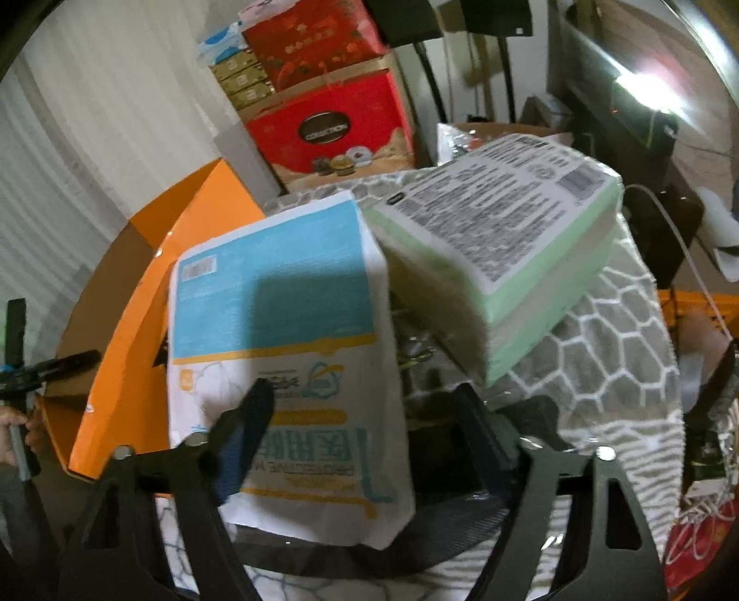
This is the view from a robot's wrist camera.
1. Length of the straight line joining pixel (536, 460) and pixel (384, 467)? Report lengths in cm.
approx. 6.7 centimetres
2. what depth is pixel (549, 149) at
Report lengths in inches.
approx. 4.6 inches
